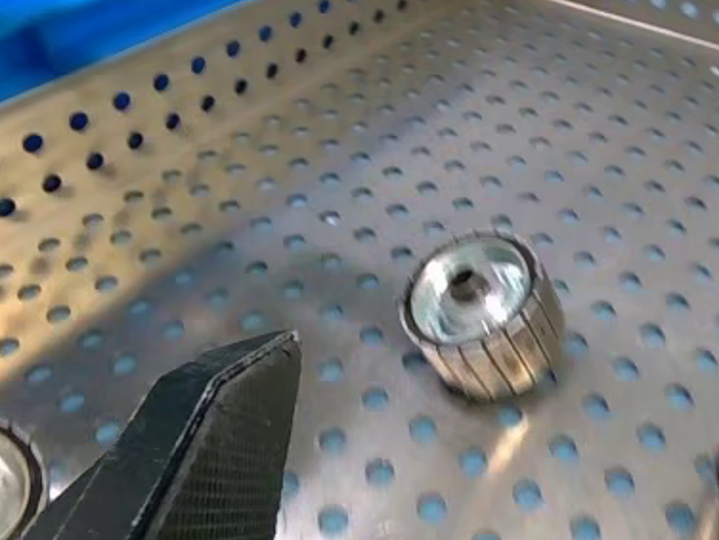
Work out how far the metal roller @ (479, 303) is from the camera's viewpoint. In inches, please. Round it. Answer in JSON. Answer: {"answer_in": 7}
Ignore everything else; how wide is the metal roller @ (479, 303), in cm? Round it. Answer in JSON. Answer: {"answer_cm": 3}
